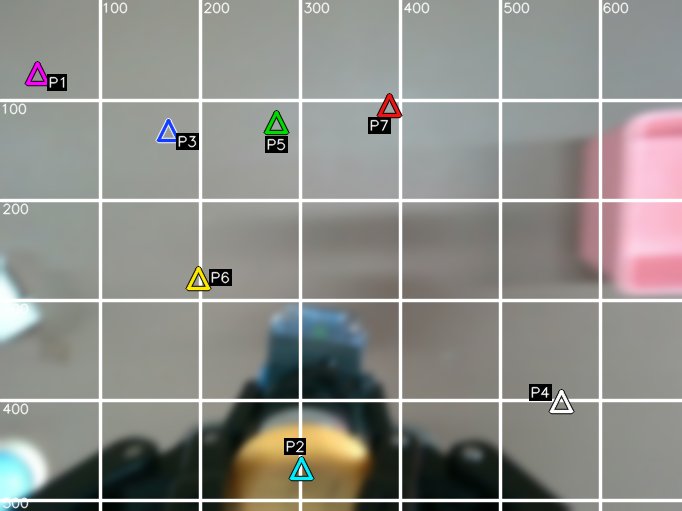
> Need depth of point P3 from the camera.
32.5 cm
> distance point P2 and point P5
27.4 cm
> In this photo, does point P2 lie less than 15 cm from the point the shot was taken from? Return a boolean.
true
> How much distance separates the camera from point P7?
30.9 cm
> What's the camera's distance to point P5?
31.8 cm
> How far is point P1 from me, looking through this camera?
32.4 cm
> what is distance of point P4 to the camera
34.3 cm
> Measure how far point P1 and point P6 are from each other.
20.4 cm
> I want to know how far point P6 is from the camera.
34.7 cm
